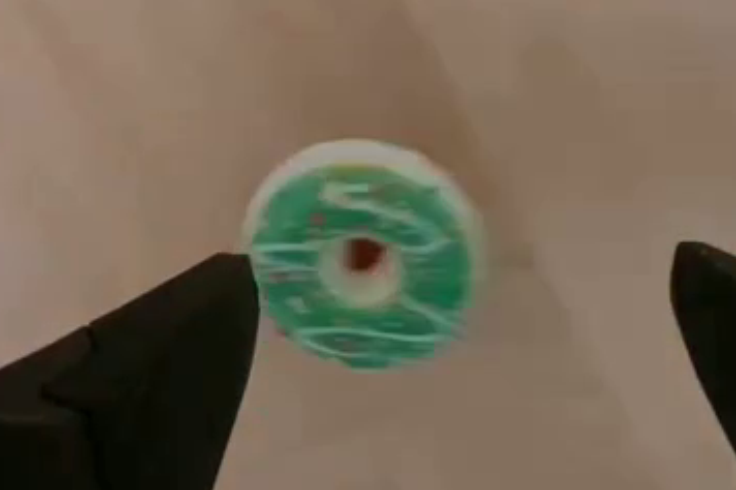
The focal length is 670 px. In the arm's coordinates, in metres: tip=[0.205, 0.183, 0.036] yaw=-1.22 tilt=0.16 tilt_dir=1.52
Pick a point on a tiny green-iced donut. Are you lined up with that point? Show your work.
Tiny green-iced donut: pixel (358, 282)
Going straight down, the gripper lands at: (478, 178)
Error right in the picture ≈ -0.025 m
Error up in the picture ≈ -0.018 m
Picture right, in the arm's axes = (cos(yaw), sin(yaw)) = (cos(-1.22), sin(-1.22)) = (0.344, -0.939)
Picture up, in the arm's axes = (-sin(yaw), cos(yaw)) = (0.939, 0.344)
Move = error right · picture right + error up · picture up = -0.025 · (0.344, -0.939) + (-0.018) · (0.939, 0.344) = (-0.026, 0.017) m
Goal = tip + move = (0.205, 0.183) + (-0.026, 0.017) = (0.179, 0.200) m
Distance to move = √((-0.026)² + 0.017²) = 0.031 m
Lined up (within 0.02 m)? 0.031 ≥ 0.02, so no
